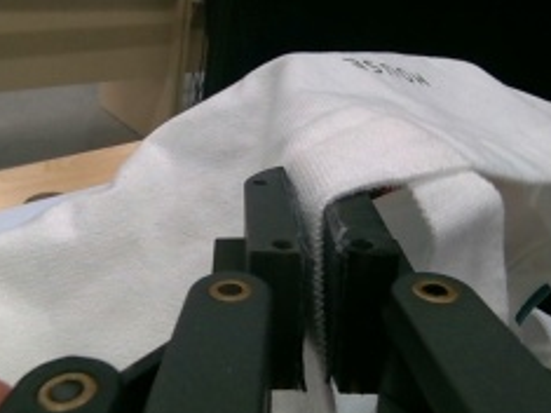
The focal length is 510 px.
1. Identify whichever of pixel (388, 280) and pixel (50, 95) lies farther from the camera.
That's pixel (50, 95).
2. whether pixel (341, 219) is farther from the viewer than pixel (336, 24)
nope
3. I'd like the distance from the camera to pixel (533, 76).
The depth is 106 centimetres.
